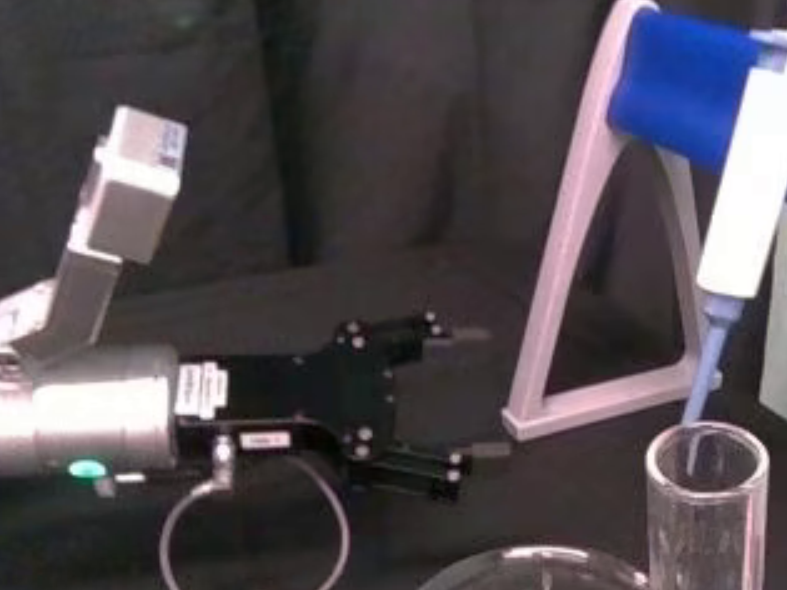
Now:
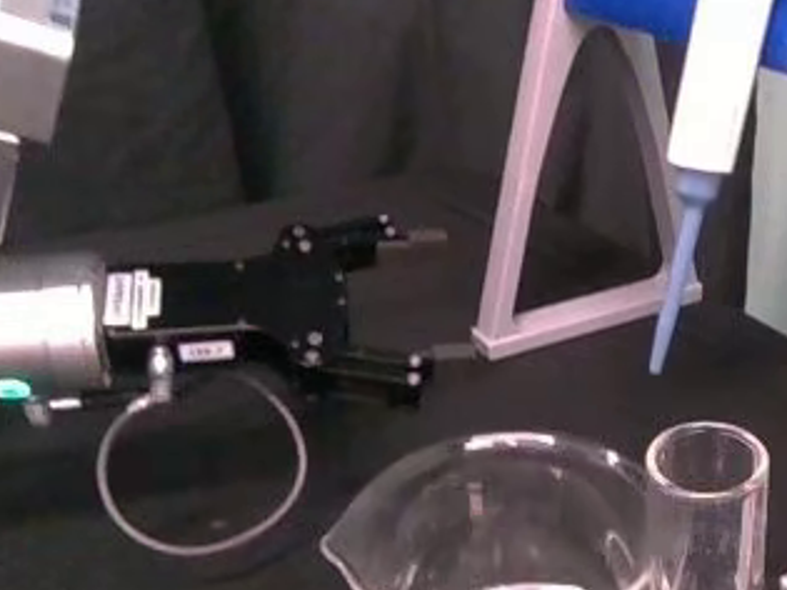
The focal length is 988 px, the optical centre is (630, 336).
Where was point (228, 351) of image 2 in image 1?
[285, 440]
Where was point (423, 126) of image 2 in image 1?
[463, 199]
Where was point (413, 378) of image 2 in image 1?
[453, 475]
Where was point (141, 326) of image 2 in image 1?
[208, 416]
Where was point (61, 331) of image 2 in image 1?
[138, 419]
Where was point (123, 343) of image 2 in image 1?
[191, 431]
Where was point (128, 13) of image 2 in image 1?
[196, 90]
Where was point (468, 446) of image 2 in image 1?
[507, 555]
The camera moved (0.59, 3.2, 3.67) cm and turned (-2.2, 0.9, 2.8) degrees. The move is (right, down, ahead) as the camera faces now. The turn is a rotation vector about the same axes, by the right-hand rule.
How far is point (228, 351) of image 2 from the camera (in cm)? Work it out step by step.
Same point in image 1: (285, 440)
Lens distortion: small
With the camera's turn undone = (285, 440) rotated by (2.2, -0.9, -2.8) degrees = (273, 419)
Disparity in y = 419 - 351 = 68 px
Pixels from centre = 419 - 336 = 83 px
Depth = (focal length * move down - pixels from centre * move ahead) / disparity = (988 * 3.2 - 83 * 3.67) / 68 = (3161.6 - 304.61) / 68 = 2856.99 / 68 = 42.0 cm
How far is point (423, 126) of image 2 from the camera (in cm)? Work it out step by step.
Same point in image 1: (463, 199)
Lens distortion: small
With the camera's turn undone = (463, 199) rotated by (2.2, -0.9, -2.8) degrees = (438, 168)
Disparity in y = 168 - 126 = 42 px
Pixels from centre = 168 - 336 = -168 px
Depth = (focal length * move down - pixels from centre * move ahead) / disparity = (988 * 3.2 - (-168) * 3.67) / 42 = (3161.6 - (-616.56)) / 42 = 3778.16 / 42 = 90.0 cm
